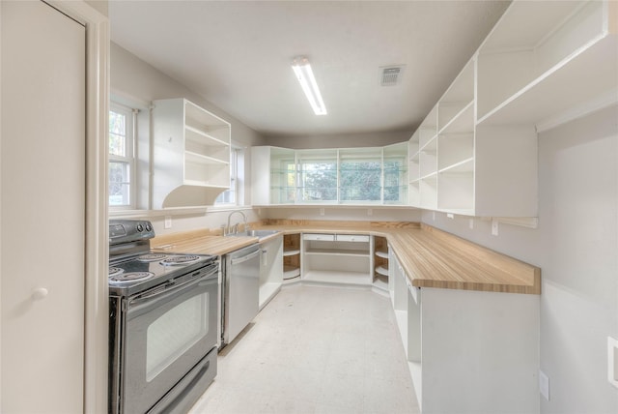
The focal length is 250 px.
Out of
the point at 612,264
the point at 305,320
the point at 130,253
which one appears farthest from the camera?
the point at 305,320

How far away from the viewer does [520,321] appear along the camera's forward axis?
1438 millimetres

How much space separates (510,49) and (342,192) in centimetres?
303

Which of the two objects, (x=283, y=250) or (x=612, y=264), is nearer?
(x=612, y=264)

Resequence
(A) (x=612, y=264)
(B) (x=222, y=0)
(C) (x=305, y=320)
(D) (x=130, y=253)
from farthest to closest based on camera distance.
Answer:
1. (C) (x=305, y=320)
2. (D) (x=130, y=253)
3. (B) (x=222, y=0)
4. (A) (x=612, y=264)

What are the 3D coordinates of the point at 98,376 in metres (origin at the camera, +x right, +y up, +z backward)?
(-0.92, -0.74, -1.11)

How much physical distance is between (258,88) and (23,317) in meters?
2.44

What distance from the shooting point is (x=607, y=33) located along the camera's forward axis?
660 mm

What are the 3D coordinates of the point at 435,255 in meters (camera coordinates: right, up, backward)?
(1.10, -0.42, -2.20)

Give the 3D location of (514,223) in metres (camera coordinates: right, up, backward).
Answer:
(1.30, -0.11, -1.61)

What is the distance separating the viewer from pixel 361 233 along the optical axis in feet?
12.5

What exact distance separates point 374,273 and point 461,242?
176cm

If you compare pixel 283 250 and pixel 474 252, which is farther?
pixel 283 250

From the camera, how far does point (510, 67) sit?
1.46m

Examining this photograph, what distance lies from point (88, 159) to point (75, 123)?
0.14 metres

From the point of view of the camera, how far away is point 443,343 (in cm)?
150

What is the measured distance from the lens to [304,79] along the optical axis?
2.30 m

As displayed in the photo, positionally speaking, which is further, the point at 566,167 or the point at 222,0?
the point at 222,0

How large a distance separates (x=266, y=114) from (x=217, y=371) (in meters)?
2.95

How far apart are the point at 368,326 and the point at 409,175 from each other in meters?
2.16

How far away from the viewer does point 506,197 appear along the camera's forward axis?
4.83 ft

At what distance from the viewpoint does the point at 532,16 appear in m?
1.23

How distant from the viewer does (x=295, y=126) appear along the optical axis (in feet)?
13.1
